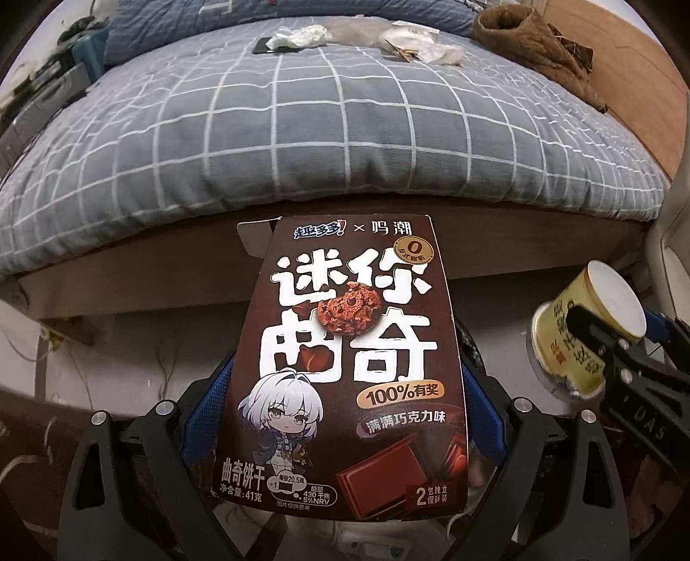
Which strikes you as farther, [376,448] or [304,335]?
[304,335]

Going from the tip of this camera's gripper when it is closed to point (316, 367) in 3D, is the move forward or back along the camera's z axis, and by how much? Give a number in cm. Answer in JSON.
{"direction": "back", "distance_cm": 3.7}

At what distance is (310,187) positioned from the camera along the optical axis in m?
0.174

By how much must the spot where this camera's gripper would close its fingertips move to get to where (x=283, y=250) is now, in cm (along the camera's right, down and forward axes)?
(-3.0, -5.1, 0.3)

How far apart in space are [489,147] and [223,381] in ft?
0.770

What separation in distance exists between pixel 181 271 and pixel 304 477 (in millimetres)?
276

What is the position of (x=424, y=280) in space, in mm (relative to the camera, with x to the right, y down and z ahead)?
(37, -1, 116)

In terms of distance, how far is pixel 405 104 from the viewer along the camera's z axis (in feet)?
0.525

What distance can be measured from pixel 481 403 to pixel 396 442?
31mm

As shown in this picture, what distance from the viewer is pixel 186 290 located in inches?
12.17

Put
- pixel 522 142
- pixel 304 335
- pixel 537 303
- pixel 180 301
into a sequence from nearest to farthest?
1. pixel 304 335
2. pixel 522 142
3. pixel 180 301
4. pixel 537 303

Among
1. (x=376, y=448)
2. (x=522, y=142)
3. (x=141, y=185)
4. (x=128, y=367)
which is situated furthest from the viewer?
(x=128, y=367)

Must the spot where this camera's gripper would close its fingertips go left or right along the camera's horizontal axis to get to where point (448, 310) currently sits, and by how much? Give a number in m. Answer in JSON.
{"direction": "right", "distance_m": 0.045}

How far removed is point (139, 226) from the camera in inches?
6.87

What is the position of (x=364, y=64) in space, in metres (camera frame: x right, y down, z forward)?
(0.021, -0.204, 0.184)

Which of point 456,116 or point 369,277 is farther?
point 456,116

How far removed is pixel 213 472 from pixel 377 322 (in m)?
0.086

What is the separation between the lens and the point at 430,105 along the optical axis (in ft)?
0.530

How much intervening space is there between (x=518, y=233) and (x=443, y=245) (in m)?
0.112

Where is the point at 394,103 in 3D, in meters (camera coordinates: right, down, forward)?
(0.038, -0.132, 0.160)

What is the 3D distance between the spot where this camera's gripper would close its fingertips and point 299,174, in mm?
116

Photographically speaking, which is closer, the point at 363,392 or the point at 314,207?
the point at 363,392

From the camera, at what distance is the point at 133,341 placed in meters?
0.557

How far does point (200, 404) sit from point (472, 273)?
0.398 m

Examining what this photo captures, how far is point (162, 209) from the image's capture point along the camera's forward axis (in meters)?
0.167

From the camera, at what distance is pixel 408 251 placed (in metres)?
0.128

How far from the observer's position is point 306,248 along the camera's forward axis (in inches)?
5.24
